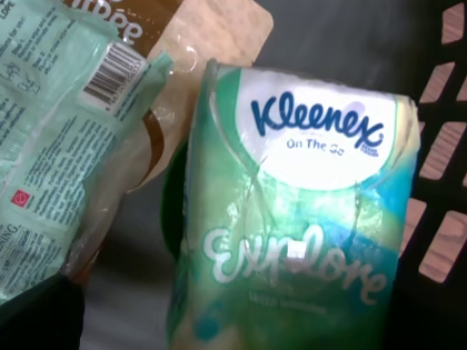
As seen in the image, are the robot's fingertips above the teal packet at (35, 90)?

No

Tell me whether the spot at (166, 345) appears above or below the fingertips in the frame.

Below

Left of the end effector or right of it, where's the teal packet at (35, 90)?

Left

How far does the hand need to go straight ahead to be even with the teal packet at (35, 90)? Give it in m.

0.066 m

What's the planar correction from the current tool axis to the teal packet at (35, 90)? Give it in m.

0.072 m left, 0.039 m up

